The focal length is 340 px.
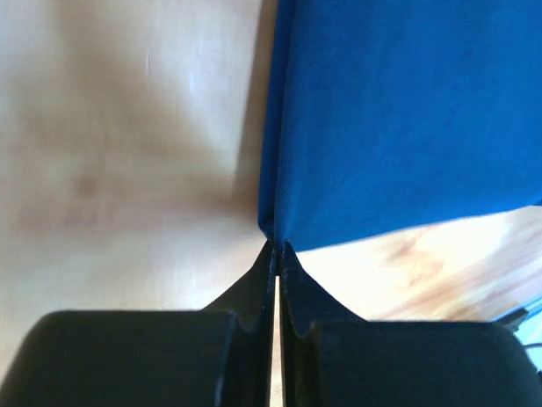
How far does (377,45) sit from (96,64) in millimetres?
94

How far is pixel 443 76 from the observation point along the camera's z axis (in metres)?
0.146

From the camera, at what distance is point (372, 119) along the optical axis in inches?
5.59

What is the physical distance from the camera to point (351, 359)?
3.1 cm

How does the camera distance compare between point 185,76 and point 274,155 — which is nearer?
point 185,76

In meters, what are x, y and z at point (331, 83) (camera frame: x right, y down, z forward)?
(0.022, -0.044, 0.125)

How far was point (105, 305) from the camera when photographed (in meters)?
0.138

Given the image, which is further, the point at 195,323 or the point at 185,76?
the point at 185,76

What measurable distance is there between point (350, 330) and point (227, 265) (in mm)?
129

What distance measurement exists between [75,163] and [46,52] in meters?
0.031

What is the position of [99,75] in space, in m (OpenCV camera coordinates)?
(-0.046, -0.035, 0.093)

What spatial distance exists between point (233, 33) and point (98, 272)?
0.096 m

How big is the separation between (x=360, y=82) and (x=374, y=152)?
3.5 centimetres

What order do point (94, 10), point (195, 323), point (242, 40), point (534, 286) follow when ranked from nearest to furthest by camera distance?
point (195, 323)
point (94, 10)
point (242, 40)
point (534, 286)

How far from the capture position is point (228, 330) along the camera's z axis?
0.112 ft

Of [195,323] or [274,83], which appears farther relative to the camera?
[274,83]

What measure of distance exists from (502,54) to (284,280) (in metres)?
0.149

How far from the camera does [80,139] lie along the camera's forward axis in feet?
0.327

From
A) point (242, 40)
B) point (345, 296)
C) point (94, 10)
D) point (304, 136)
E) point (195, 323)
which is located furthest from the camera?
point (345, 296)

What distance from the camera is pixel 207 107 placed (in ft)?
0.367

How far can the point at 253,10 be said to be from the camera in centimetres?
10.1

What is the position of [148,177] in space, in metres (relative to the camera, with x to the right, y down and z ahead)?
(-0.041, -0.009, 0.116)

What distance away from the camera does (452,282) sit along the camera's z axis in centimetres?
30.8
